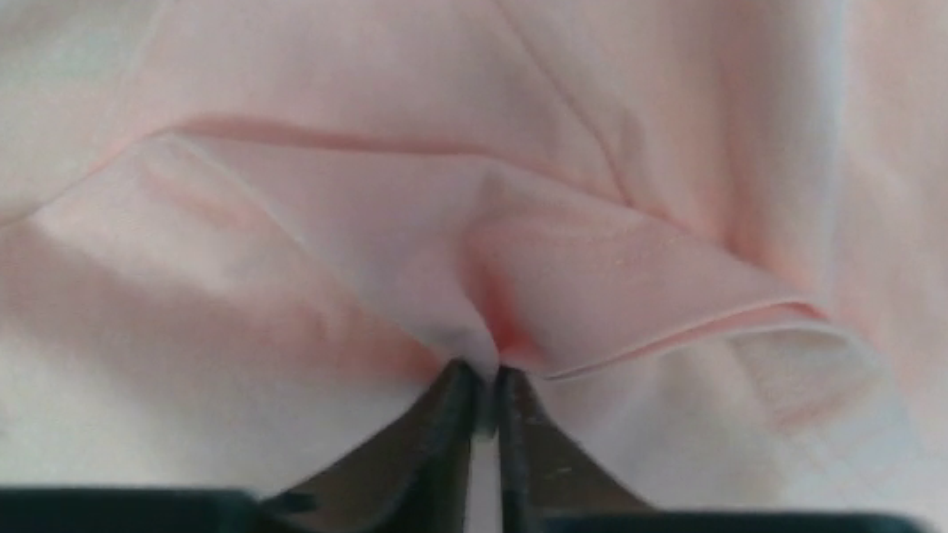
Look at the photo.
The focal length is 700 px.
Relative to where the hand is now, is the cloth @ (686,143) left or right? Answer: right
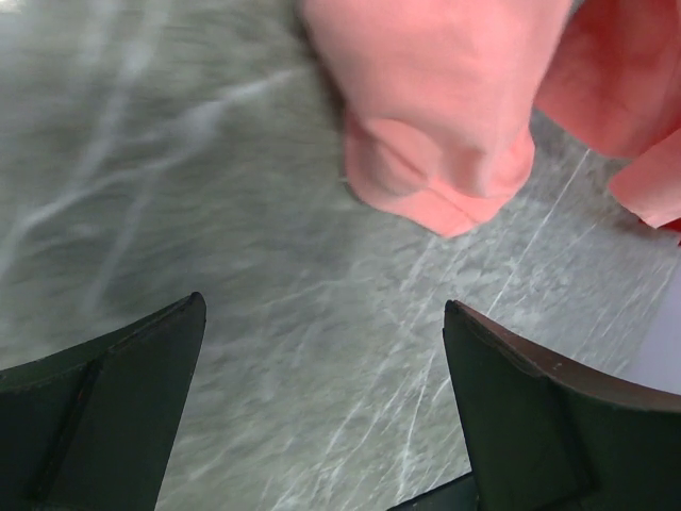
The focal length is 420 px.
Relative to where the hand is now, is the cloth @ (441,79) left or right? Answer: right
